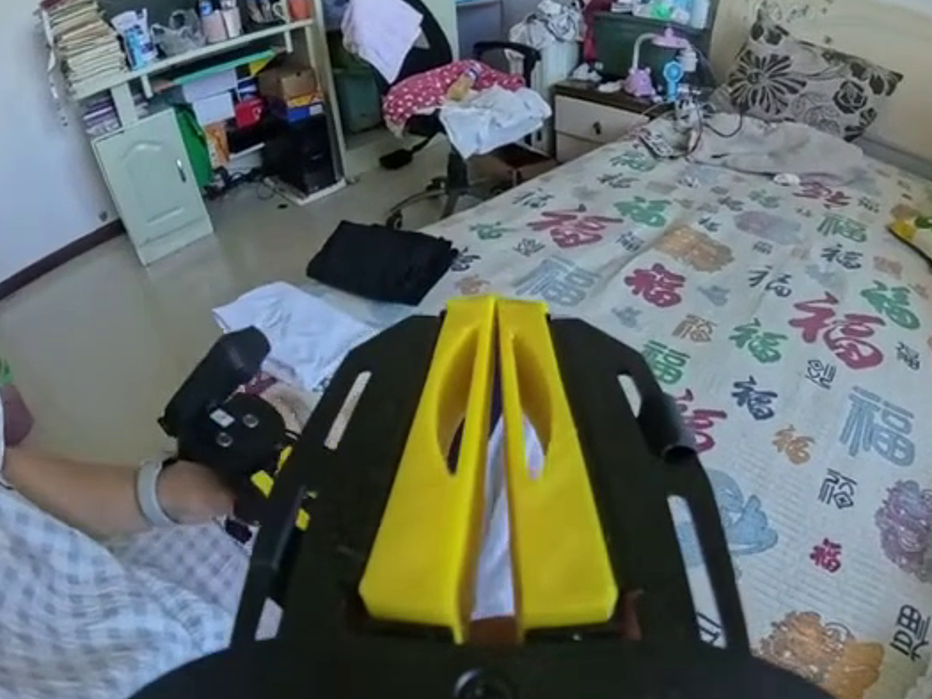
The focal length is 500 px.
Would you say the white garment located at (379, 25) is farther from the viewer than the dark garment located at (366, 261), or closer to the viewer? farther
Which way in the image, up or down, should the robot move the dark garment located at (366, 261) to put it at the white garment located at (379, 25)? up
